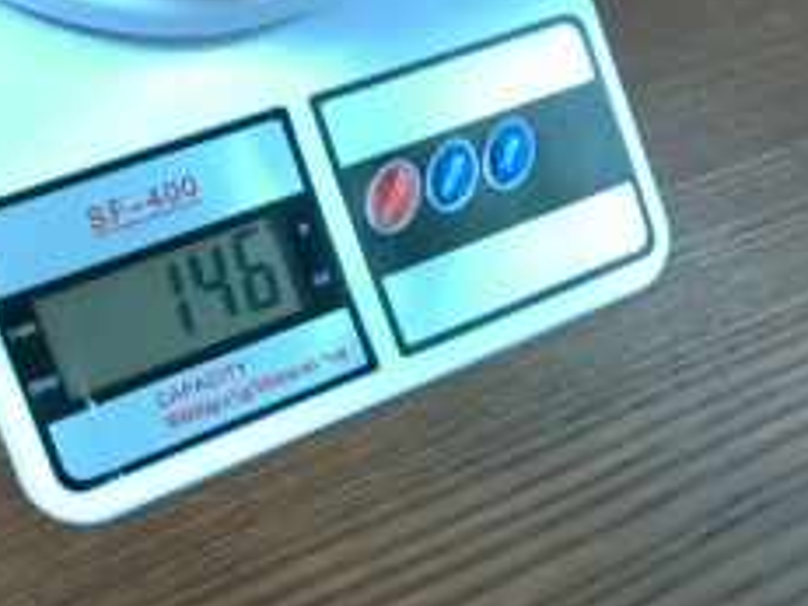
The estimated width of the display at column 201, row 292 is two centimetres.
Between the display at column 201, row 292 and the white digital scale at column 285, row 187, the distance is three centimetres.
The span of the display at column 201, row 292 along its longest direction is five centimetres.
